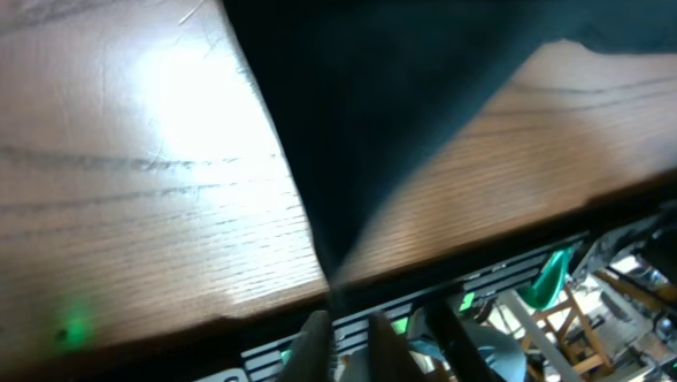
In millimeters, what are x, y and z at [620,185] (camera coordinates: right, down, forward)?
(252, -5, 323)

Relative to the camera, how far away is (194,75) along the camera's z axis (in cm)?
13.7

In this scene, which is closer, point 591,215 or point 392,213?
point 392,213

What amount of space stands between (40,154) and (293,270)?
0.139m

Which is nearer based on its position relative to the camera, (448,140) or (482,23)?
(482,23)

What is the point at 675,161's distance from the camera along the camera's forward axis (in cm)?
33.1

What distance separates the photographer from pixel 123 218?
0.164 meters

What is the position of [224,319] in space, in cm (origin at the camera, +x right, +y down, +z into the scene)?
(-7.2, 8.2, 23.8)

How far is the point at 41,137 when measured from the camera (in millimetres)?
132

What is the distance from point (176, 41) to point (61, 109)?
0.045 metres

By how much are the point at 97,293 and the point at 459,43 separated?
212 millimetres

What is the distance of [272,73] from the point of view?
0.146 metres

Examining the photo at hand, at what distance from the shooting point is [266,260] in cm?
21.6

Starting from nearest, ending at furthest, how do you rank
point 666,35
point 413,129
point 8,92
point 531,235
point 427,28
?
point 8,92, point 427,28, point 413,129, point 666,35, point 531,235

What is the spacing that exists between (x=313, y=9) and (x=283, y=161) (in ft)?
0.220

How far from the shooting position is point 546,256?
30.9 centimetres

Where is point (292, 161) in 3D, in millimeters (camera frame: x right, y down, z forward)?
(-21, -14, 177)

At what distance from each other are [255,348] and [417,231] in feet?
0.427

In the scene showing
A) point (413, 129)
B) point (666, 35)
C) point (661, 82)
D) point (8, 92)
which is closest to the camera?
point (8, 92)

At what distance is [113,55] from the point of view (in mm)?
124

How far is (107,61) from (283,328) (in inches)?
7.31

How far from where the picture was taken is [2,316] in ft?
0.577

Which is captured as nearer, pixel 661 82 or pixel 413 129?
pixel 413 129
